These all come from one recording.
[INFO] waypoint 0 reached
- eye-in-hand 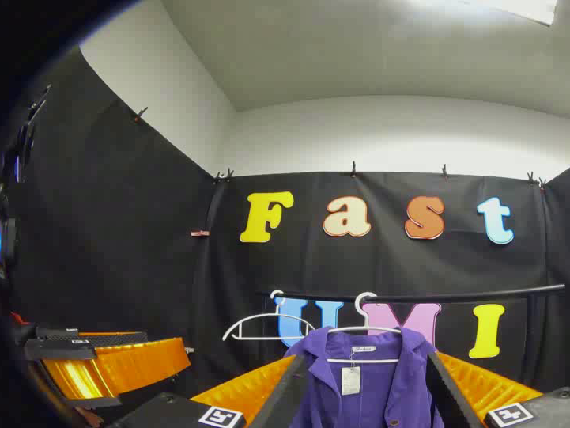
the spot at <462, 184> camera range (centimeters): 105.7
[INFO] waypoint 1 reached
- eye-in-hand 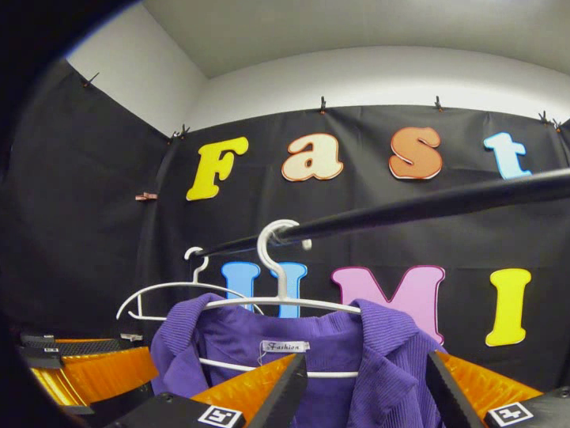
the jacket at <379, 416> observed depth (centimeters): 16.5
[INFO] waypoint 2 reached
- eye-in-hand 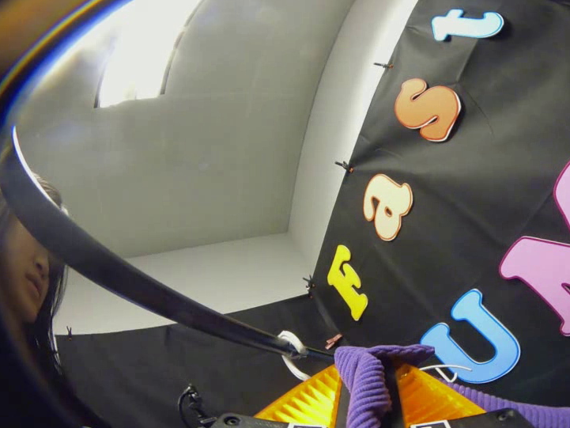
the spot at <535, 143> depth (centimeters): 30.2
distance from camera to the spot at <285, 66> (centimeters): 170.1
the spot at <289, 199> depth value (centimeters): 251.6
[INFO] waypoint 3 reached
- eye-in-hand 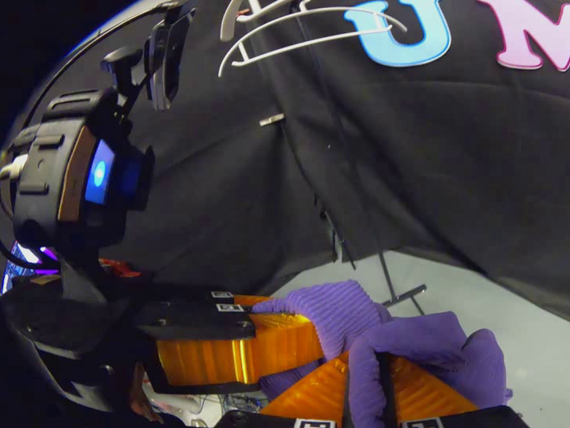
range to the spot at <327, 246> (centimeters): 123.4
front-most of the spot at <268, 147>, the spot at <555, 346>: spot at <555, 346>
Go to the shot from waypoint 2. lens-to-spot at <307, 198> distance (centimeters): 208.7
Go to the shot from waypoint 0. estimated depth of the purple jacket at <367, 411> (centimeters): 41.2
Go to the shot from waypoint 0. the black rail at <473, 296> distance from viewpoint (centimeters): 32.3
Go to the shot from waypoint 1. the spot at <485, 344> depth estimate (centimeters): 46.9
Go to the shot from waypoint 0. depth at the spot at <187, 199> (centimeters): 134.6
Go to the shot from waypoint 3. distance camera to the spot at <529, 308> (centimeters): 43.5
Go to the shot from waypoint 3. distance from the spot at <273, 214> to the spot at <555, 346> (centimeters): 119.1
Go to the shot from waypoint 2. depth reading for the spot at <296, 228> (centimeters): 232.2
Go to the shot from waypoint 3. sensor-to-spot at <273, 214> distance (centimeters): 113.6
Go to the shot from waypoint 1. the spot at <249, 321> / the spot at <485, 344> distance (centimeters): 69.4
